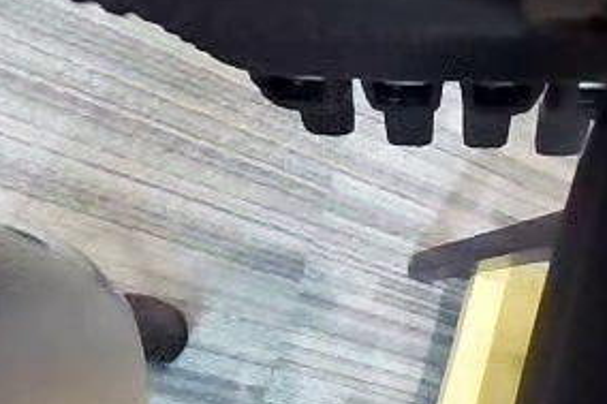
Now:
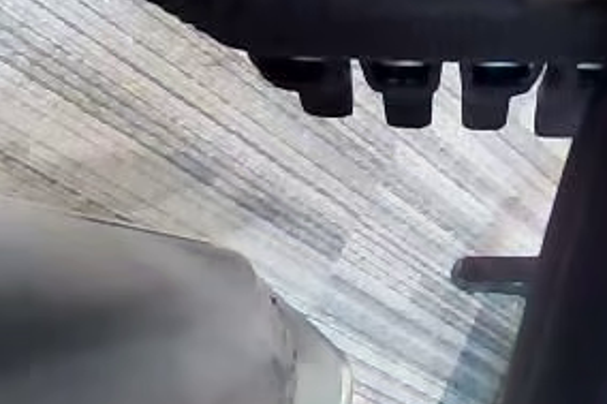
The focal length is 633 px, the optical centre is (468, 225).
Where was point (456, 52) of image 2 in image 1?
on the gripper
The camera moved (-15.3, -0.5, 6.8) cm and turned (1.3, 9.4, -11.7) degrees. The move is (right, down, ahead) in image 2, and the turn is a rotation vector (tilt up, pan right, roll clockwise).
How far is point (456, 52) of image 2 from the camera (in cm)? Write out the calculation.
In image 1: it moves with the camera, so can't triangulate
Depth by eye ≈ 6.0 cm
